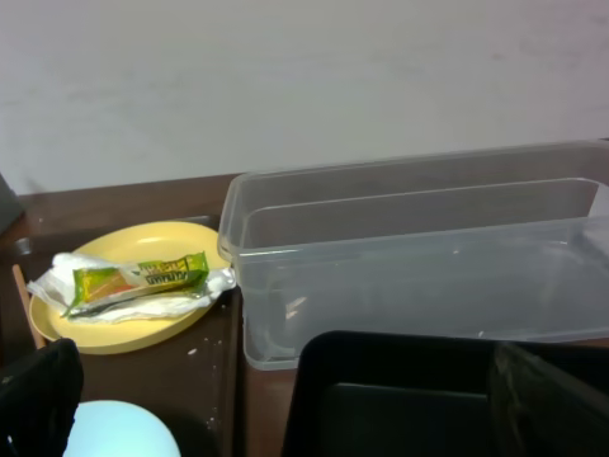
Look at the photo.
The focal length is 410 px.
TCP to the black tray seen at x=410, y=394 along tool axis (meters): 0.13
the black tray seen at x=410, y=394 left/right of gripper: right
